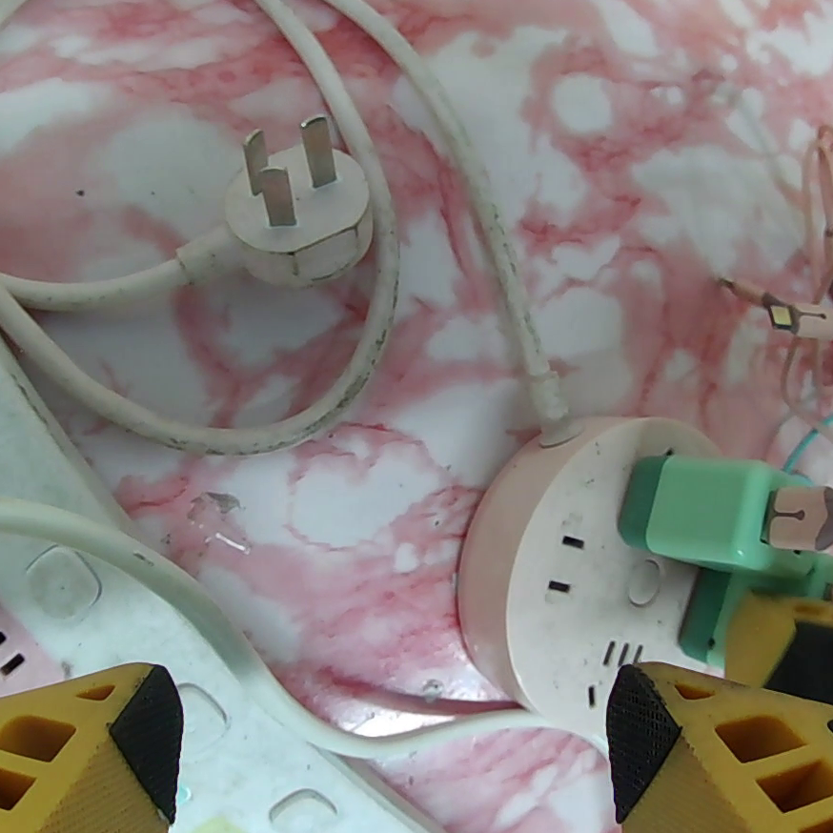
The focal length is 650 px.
From the camera's view, relative to the white three-pin plug, the long white power strip is on the left.
For the white three-pin plug versus the long white power strip in the camera frame, the vertical direction is up.
